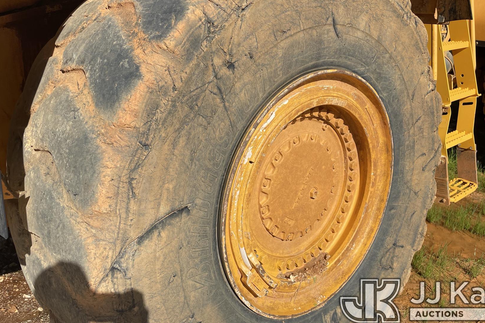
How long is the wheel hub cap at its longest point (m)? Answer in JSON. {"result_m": 0.90}
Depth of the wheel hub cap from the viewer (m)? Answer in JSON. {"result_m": 2.60}
